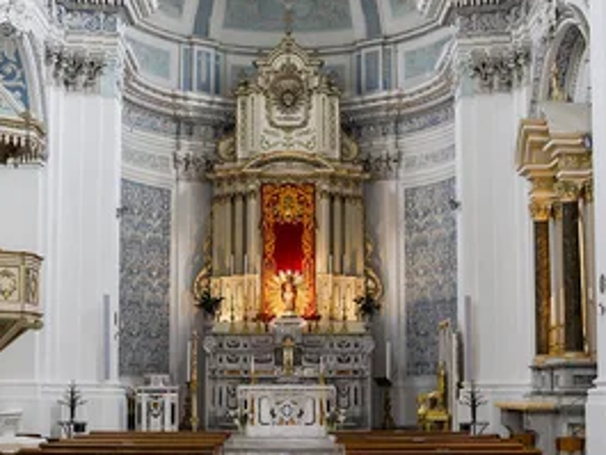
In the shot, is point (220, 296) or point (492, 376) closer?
point (492, 376)

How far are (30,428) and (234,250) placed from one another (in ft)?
28.1

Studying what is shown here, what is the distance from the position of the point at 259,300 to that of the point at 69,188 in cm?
613

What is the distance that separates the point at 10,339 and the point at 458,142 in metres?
9.62

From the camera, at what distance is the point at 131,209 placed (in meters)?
23.4

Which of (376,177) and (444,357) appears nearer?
(444,357)

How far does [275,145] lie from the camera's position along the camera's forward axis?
976 inches

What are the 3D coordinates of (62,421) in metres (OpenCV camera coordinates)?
(-3.76, 3.04, 17.94)

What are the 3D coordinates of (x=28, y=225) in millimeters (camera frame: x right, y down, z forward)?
(-4161, -32, 17498)

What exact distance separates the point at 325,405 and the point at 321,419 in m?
0.39

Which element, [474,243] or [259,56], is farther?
[259,56]

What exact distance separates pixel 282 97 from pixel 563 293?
10.2 metres

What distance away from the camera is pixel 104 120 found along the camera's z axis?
66.0 ft

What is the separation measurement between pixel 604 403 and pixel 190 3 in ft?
50.7

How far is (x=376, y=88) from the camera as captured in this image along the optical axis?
1018 inches

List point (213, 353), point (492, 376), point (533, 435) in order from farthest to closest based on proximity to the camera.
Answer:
point (213, 353)
point (492, 376)
point (533, 435)

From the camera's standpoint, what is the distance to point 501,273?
19.5 metres

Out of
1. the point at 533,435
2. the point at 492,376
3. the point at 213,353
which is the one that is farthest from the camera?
the point at 213,353

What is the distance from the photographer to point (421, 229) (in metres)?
24.5

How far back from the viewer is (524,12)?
63.9 ft

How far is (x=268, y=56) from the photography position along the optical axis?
25.1 metres

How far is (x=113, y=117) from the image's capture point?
66.5 ft

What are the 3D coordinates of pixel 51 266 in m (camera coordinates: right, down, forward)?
(-4.01, 0.62, 18.39)
